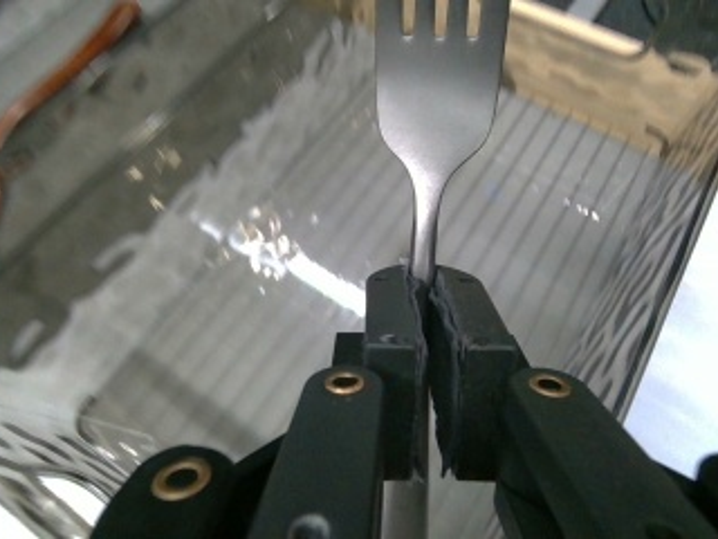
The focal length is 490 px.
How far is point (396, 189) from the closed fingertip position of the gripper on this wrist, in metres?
0.12

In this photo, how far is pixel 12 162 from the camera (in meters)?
0.23

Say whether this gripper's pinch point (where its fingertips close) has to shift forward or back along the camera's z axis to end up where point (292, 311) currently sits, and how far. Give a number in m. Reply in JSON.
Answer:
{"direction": "forward", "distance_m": 0.092}

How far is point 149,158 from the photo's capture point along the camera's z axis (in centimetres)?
23.4

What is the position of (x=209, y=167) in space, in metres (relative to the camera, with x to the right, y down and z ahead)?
(-0.070, -0.048, 0.230)

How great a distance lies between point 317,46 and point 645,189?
179 mm

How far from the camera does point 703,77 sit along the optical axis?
0.679 feet

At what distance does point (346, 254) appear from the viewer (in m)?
0.21

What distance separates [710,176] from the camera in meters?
0.14

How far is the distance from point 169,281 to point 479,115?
160mm

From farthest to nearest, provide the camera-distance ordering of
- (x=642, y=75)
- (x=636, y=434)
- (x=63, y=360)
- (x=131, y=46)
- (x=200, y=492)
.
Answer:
(x=131, y=46)
(x=642, y=75)
(x=63, y=360)
(x=636, y=434)
(x=200, y=492)

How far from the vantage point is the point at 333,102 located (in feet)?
0.81

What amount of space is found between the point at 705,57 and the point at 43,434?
297 mm

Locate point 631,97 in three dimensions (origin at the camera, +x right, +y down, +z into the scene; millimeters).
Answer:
(130, -82, 228)

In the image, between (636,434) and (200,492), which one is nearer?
(200,492)

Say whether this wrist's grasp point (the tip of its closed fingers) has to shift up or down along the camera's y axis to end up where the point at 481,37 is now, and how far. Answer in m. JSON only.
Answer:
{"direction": "up", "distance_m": 0.053}

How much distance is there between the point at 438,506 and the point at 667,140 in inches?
7.74

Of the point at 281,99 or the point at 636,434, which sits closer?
the point at 636,434

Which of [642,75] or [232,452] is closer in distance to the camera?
[232,452]

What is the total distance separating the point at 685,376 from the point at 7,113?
1.055 feet

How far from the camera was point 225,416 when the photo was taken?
0.19 meters

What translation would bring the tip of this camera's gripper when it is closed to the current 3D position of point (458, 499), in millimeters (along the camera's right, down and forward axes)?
(24, 73, 60)

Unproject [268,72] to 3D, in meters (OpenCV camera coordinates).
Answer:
(-0.047, -0.102, 0.255)

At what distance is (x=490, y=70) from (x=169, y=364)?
0.539 feet

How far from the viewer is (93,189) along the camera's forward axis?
228 millimetres

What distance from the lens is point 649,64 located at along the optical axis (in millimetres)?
215

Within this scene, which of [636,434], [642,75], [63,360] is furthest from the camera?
[642,75]
